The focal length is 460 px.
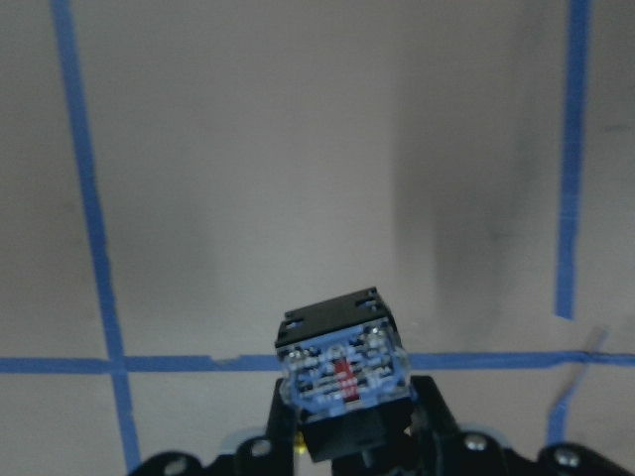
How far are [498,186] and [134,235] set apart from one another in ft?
0.617

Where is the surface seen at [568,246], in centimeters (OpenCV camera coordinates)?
(12.6, 0.3, 23.2)

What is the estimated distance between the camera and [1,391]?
0.880ft

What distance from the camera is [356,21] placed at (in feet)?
0.704

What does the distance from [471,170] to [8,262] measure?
25.0 centimetres

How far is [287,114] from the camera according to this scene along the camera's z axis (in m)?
0.225

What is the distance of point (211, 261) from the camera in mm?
244

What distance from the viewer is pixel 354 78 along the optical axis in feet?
0.722

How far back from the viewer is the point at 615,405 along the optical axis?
0.249 m

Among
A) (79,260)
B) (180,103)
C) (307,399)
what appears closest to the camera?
(307,399)

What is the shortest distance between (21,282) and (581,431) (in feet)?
1.049

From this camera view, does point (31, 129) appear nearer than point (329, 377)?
No

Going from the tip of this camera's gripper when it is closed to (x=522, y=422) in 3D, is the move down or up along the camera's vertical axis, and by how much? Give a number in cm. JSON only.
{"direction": "down", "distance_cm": 4.4}

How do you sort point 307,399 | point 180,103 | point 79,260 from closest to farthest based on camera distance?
point 307,399, point 180,103, point 79,260

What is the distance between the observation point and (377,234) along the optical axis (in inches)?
9.28

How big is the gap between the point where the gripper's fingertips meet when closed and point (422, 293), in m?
0.096

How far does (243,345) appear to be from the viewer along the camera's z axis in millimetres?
253

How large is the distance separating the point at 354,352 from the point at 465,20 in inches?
6.58

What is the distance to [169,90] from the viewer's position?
0.226 m

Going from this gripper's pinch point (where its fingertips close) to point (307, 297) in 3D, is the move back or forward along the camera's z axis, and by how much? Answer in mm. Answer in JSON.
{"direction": "forward", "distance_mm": 85}

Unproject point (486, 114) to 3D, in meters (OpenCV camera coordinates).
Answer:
(0.080, -0.060, 0.220)

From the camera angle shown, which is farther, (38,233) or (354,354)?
(38,233)

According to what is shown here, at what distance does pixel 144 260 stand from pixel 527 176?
0.658ft

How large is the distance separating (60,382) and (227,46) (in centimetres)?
20.9

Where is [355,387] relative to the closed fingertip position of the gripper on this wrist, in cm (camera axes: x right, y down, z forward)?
(-0.2, -1.7, -3.3)

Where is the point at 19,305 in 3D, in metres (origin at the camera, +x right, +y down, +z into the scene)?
(-0.167, 0.037, 0.255)

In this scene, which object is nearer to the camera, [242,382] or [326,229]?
[326,229]
